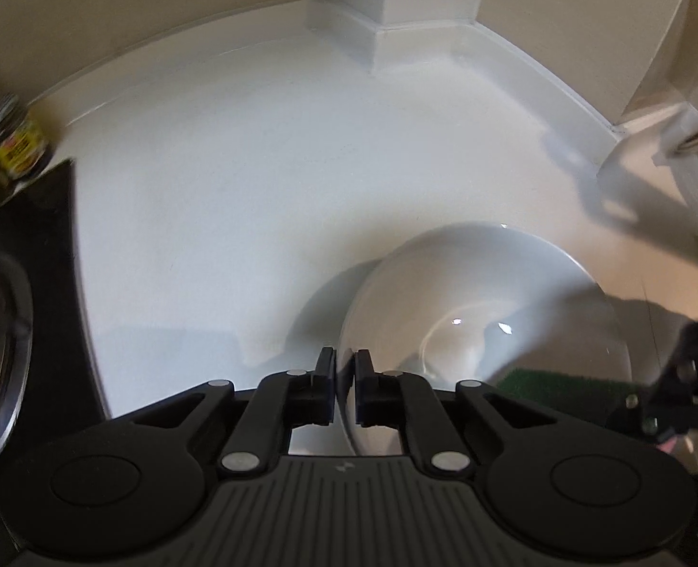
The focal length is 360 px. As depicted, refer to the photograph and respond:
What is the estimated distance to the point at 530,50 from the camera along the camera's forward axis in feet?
1.021

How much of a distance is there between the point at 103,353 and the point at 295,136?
243 mm

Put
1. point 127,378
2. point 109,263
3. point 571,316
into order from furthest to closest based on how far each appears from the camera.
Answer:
point 109,263, point 127,378, point 571,316

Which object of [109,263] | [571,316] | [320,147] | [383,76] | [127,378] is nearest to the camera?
[571,316]

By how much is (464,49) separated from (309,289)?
15.21 inches

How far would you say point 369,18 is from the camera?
1.067ft

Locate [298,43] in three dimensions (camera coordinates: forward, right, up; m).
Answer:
(0.393, -0.068, 0.317)

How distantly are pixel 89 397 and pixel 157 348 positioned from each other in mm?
65

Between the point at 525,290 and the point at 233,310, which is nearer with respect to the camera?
the point at 525,290

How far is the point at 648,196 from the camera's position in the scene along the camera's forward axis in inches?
12.18

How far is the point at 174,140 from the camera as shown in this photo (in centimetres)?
30.2

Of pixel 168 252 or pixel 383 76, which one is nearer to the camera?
pixel 168 252

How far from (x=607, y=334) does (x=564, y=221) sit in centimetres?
16.1

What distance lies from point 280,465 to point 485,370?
166 mm

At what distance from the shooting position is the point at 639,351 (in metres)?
0.223

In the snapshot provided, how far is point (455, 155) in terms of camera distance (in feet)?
0.998

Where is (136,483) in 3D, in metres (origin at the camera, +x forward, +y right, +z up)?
(0.049, -0.039, -0.037)

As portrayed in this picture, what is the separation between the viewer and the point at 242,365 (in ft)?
0.698

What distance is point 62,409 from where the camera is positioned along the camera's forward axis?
180 millimetres

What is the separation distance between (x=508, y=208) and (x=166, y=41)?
429mm

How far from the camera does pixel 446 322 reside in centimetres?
19.9

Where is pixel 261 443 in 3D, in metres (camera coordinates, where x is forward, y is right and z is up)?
(0.066, -0.018, -0.033)

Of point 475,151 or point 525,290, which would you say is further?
point 475,151
